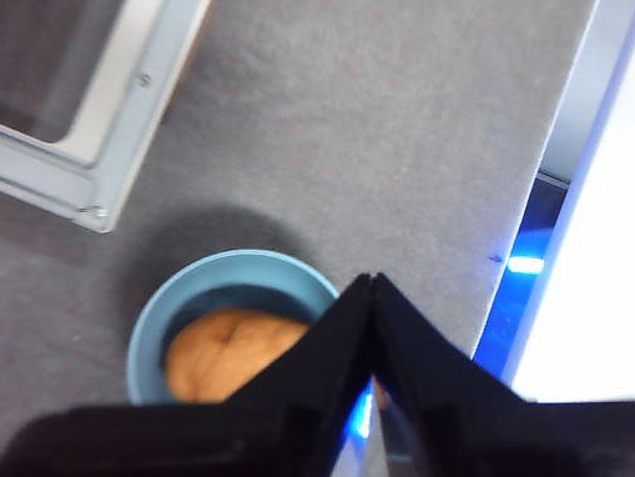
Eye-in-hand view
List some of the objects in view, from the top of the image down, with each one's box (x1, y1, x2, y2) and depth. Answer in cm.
- blue bowl: [126, 250, 338, 405], 33.0 cm
- orange bread roll: [166, 308, 308, 403], 29.6 cm

